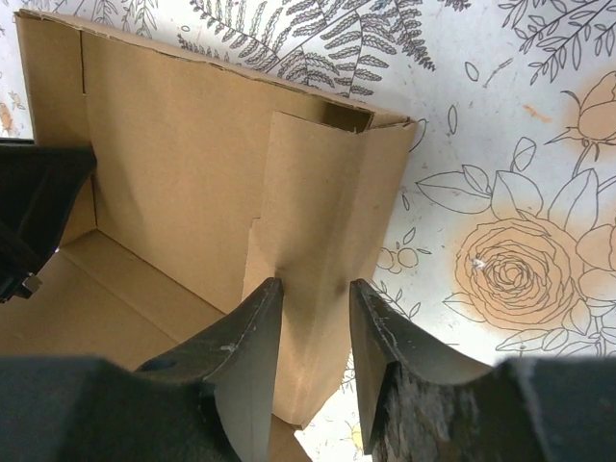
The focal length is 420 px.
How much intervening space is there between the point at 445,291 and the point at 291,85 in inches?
3.69

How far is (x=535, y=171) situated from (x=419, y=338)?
7.2cm

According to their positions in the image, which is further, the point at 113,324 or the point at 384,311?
the point at 113,324

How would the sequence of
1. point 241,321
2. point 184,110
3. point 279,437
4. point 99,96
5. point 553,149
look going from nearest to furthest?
point 241,321 → point 553,149 → point 279,437 → point 184,110 → point 99,96

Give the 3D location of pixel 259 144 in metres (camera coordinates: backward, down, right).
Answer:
(-0.181, -0.037, -0.021)

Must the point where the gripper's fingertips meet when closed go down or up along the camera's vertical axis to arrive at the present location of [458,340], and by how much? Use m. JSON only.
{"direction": "down", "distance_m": 0.022}

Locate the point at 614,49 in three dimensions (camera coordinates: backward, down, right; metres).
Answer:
(-0.106, -0.047, 0.080)

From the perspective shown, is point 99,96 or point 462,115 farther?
point 99,96

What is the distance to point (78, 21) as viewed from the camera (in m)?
0.20

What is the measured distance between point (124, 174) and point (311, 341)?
159 mm

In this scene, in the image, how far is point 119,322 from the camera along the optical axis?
21.9cm

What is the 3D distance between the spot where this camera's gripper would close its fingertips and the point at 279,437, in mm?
72

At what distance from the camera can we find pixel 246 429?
0.08m

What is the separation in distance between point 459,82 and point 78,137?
0.22 meters

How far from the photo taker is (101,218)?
0.902 feet

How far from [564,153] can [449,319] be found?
71 millimetres

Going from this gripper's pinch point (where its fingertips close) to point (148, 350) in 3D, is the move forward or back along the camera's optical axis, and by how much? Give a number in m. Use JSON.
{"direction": "forward", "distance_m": 0.058}

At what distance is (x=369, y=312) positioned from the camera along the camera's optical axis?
0.11 metres

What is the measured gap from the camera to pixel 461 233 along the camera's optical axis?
5.68 inches

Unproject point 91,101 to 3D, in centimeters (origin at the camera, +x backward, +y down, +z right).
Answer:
(-24.0, -7.4, -12.3)

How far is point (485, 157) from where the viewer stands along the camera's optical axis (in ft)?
0.43

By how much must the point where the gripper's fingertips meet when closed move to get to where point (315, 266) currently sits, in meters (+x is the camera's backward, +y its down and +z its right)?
(0.009, -0.008, 0.000)

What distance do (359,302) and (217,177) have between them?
0.372ft

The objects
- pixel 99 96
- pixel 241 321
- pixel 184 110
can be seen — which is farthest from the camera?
pixel 99 96

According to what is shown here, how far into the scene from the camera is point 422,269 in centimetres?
15.7

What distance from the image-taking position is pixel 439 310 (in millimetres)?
158

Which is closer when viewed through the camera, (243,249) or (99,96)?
(243,249)
